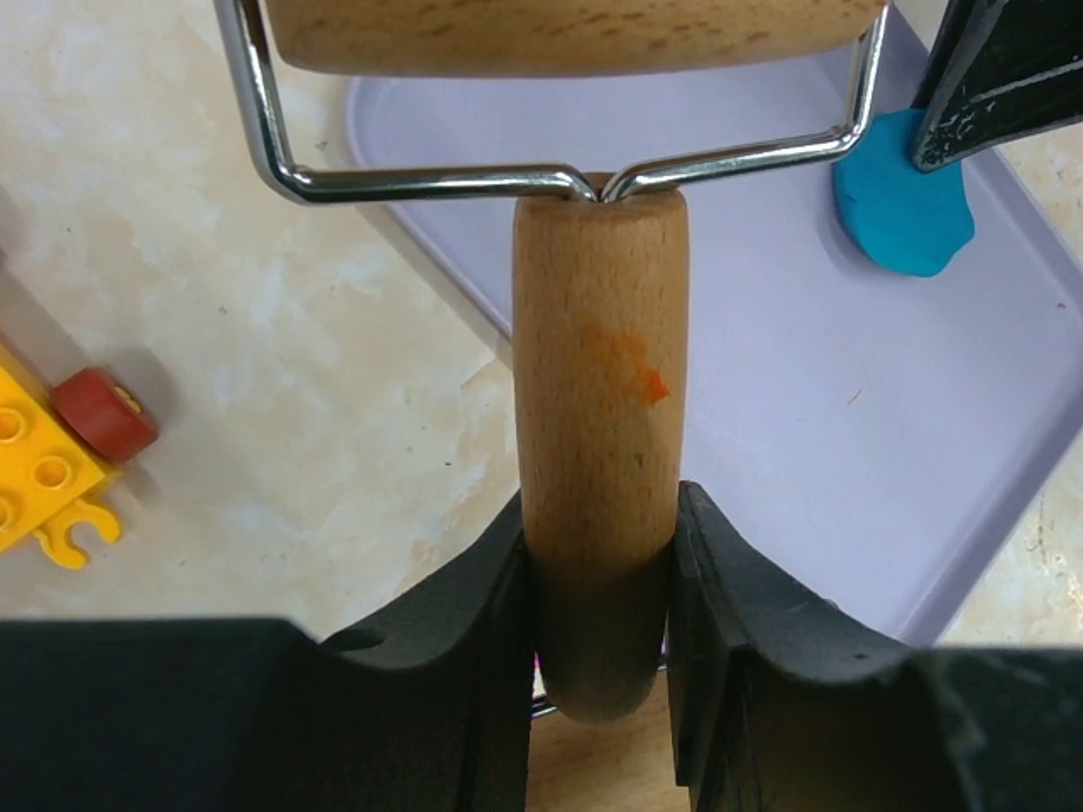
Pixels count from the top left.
Looking through the camera, the wooden roller at column 603, row 252 is about 8.7 cm away.
The wooden roller at column 603, row 252 has a width of 2.2 cm.
